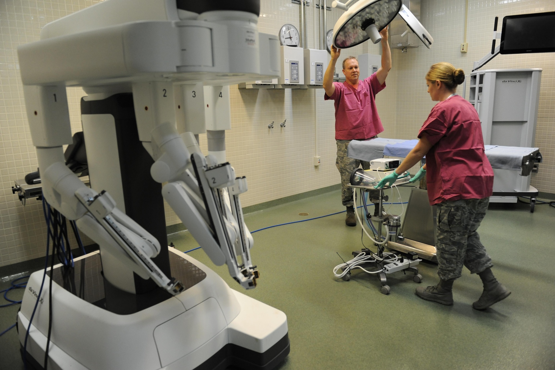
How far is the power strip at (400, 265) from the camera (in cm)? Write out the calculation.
Endpoints: (383, 266), (421, 259)
Actual size ~ 28.7 cm
Apparent size = sqrt((421 - 383)**2 + (266 - 259)**2) = 39 px
Focal length ~ 380 px
Depth = focal length * actual size / apparent size = 380 * 28.7 / 39 = 279.6 cm
